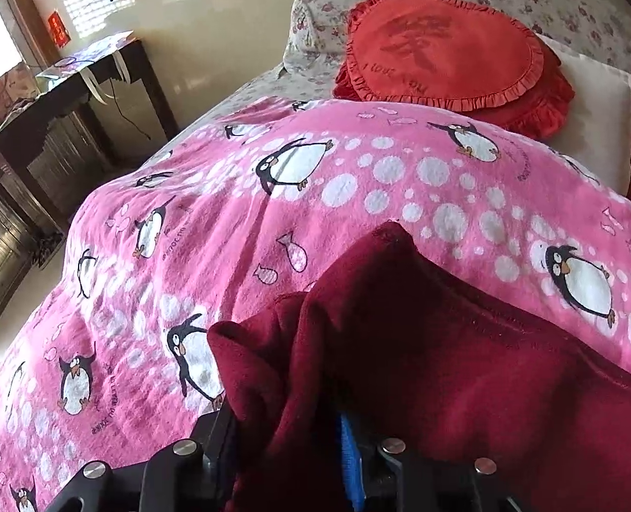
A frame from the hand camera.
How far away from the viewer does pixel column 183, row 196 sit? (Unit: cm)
It's 22.9 centimetres away.
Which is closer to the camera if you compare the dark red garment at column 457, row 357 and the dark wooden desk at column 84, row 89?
Should be the dark red garment.
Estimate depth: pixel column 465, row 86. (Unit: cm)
It's about 36.3 centimetres away.
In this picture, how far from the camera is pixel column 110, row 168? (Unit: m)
1.862 metres.
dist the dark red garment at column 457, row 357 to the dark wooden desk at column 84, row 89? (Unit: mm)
It comes to 1524 millimetres.
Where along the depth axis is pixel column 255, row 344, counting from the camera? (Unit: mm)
Roughly 104 millimetres from the viewpoint.
